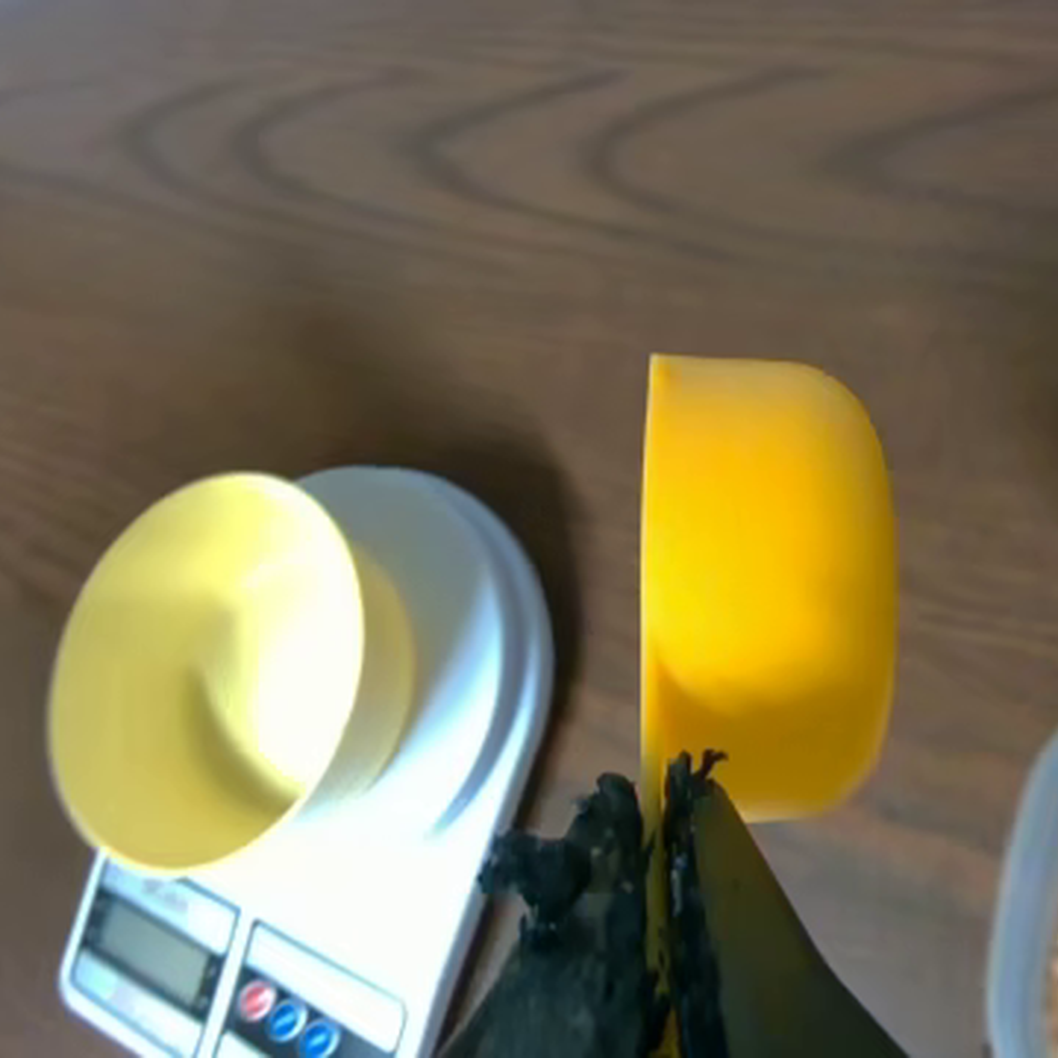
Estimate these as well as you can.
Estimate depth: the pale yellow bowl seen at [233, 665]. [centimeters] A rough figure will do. It's about 33 cm away.
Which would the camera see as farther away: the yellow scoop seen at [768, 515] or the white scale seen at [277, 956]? The more distant is the white scale.
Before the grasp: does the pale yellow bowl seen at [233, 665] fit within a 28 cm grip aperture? Yes
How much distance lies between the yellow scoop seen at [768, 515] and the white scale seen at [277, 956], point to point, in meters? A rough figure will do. My estimate is 0.28 m.
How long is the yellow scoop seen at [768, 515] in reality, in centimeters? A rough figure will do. I'd put the yellow scoop seen at [768, 515] at 6 cm.
